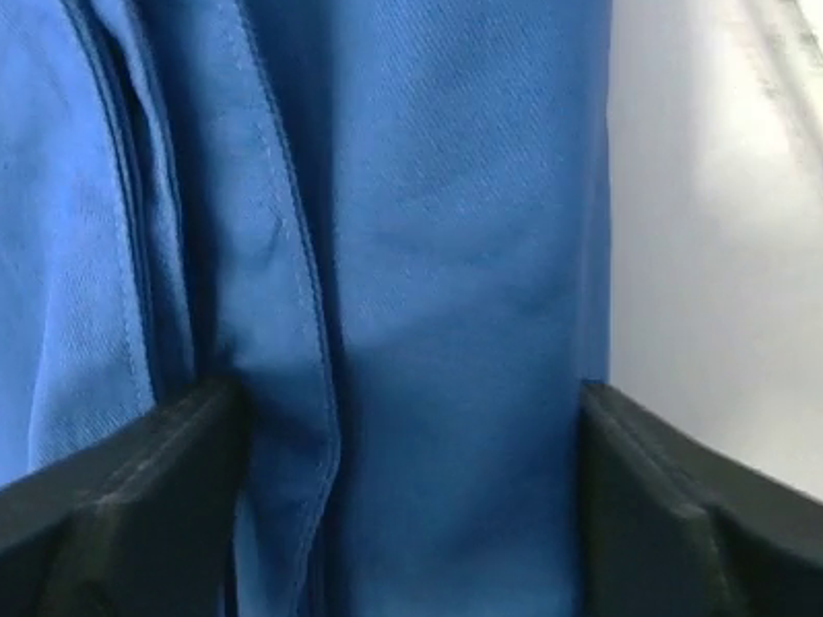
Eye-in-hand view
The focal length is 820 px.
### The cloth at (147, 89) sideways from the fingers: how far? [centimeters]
Left: 3.7 cm.

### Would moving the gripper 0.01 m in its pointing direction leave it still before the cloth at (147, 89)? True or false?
True.

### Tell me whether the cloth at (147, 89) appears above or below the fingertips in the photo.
Above.

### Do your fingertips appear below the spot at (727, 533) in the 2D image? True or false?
False.

